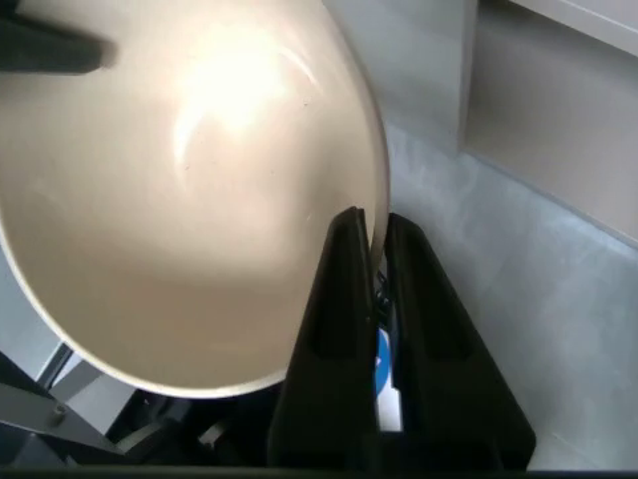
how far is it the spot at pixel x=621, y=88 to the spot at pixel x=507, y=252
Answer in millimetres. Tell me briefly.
Just about 249 millimetres.

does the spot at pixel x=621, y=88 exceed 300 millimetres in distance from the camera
Yes.

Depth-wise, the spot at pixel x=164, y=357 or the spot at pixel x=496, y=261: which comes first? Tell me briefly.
The spot at pixel x=164, y=357, it seems.

